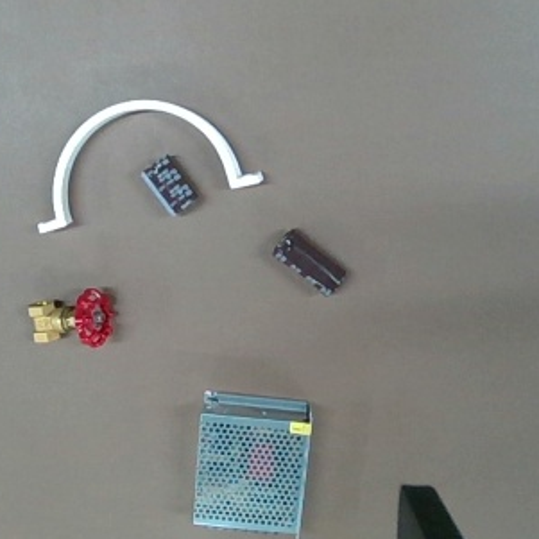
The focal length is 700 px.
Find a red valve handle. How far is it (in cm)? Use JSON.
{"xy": [94, 307], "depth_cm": 60.5}
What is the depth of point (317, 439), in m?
0.653
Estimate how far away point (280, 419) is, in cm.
61.6
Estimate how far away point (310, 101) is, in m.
0.597
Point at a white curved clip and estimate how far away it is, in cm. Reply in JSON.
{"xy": [240, 181], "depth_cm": 58.7}
